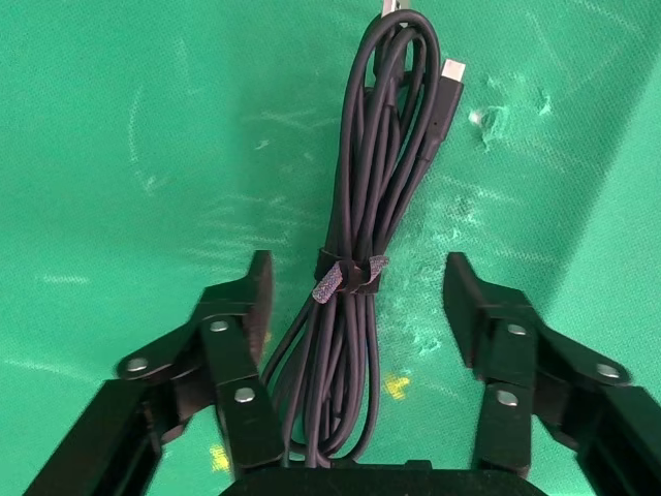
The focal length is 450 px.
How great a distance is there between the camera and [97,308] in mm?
195

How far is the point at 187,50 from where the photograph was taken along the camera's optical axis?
0.178 meters

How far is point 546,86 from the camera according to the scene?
0.582 ft

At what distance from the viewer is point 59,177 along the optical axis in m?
0.186

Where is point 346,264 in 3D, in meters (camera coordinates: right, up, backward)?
(0.006, -0.006, -0.161)

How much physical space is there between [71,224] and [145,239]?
0.103 feet

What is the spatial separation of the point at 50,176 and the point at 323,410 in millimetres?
149

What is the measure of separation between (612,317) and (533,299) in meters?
0.037

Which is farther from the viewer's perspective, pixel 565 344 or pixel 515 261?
pixel 515 261

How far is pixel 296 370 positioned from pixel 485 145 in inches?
4.67

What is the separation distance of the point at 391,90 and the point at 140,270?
12.6 cm

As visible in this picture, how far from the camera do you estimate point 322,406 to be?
181mm

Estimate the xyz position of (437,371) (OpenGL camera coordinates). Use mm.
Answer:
(48, -55, -199)

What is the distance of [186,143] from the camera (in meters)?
0.183

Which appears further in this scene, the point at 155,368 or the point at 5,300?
the point at 5,300

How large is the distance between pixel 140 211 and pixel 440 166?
125 millimetres

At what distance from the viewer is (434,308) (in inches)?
7.64

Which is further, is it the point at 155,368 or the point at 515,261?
the point at 515,261

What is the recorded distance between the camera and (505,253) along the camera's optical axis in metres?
0.189

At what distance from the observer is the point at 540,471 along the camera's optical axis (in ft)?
0.678

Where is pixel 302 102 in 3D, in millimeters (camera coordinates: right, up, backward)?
(-11, 58, -180)
